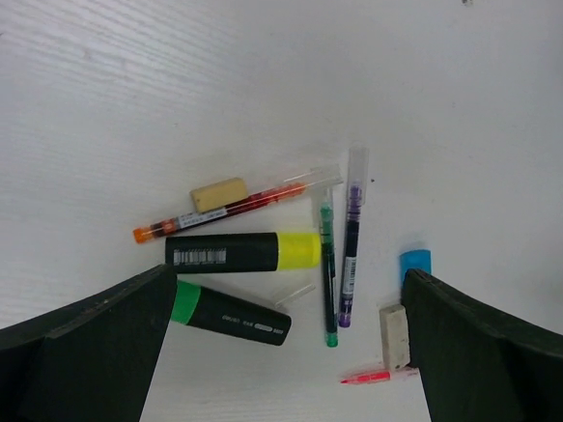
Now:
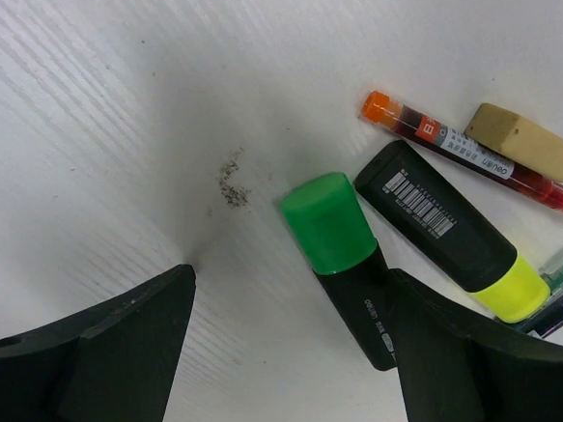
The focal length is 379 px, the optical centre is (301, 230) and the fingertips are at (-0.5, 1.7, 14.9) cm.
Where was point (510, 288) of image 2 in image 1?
[293, 249]
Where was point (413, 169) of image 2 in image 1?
[180, 244]
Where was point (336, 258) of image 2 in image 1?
[183, 311]
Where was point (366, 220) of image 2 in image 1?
[185, 282]
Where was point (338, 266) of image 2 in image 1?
[188, 313]
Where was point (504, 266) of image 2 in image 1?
[275, 243]
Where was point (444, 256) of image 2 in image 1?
[239, 265]
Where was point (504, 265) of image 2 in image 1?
[275, 243]
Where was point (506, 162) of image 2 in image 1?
[218, 209]
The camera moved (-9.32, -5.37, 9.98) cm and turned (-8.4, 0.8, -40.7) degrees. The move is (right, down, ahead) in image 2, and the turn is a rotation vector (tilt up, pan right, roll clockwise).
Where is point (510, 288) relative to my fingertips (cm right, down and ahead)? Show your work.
In image 1: (293, 249)
Lens distortion: small
Corrected for the turn = (293, 249) rotated by (8.4, -0.8, 40.7) degrees = (297, 186)
Disparity in x = 297 - 510 = -213 px
Pixels from centre = 297 - 301 = -4 px
Depth = (focal length * move right - pixels from centre * move ahead) / disparity = (379 * (-9.32) - (-4) * 9.98) / (-213) = (-3532.28 - (-39.92)) / (-213) = -3492.36 / (-213) = 16.4 cm
Right of the camera = (x - centre x) * depth / focal length = (510 - 301) * 16.4 / 379 = 9.0 cm
Down from the camera = (y - centre y) * depth / focal length = (288 - 230) * 16.4 / 379 = 2.5 cm
Offset = (right, down, depth) - fingertips = (9.0, 2.5, 16.4) - (-0.5, 1.7, 14.9) = (9.5, 0.8, 1.5) cm
Between the fingers? no
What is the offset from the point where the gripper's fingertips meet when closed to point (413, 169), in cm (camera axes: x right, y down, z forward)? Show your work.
In image 1: (180, 244)
Lens distortion: small
Corrected for the turn = (180, 244) rotated by (8.4, -0.8, 40.7) degrees = (212, 106)
Disparity in x = 212 - 413 = -201 px
Pixels from centre = 212 - 301 = -89 px
Depth = (focal length * move right - pixels from centre * move ahead) / disparity = (379 * (-9.32) - (-89) * 9.98) / (-201) = (-3532.28 - (-888.22)) / (-201) = -2644.06 / (-201) = 13.2 cm
Right of the camera = (x - centre x) * depth / focal length = (413 - 301) * 13.2 / 379 = 3.9 cm
Down from the camera = (y - centre y) * depth / focal length = (169 - 230) * 13.2 / 379 = -2.1 cm
Offset = (right, down, depth) - fingertips = (3.9, -2.1, 13.2) - (-0.5, 1.7, 14.9) = (4.4, -3.8, -1.7) cm
Between the fingers? no
